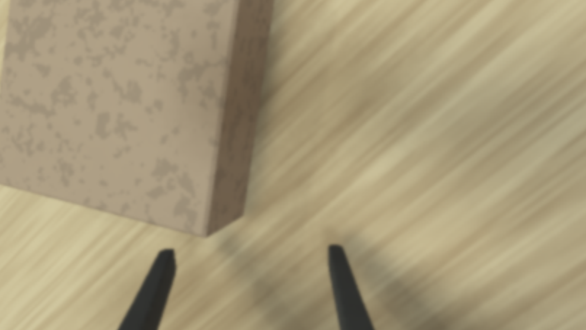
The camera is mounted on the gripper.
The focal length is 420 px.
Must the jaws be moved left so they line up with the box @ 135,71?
yes
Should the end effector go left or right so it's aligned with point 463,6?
right
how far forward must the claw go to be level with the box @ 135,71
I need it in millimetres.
~14mm
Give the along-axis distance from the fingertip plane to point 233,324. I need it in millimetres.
~10mm
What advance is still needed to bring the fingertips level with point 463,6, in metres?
~0.021m
